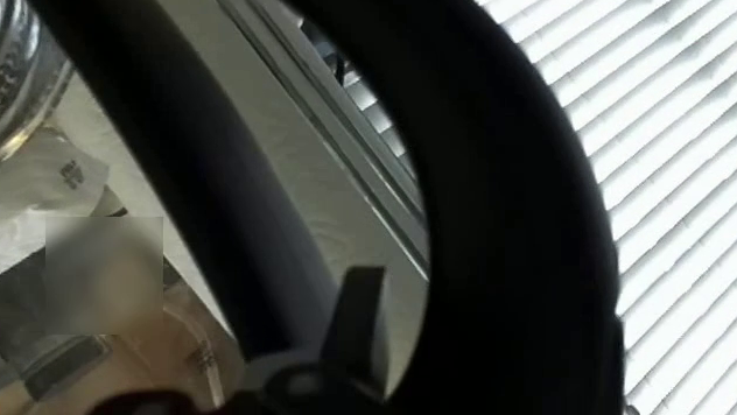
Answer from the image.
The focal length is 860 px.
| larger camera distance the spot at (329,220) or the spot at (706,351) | The spot at (706,351) |
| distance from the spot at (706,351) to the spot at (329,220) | 3.8 feet |
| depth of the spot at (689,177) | 4.7 feet |
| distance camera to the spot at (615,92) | 4.7 feet |
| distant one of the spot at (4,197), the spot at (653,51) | The spot at (653,51) |
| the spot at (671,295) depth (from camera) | 4.4 feet |
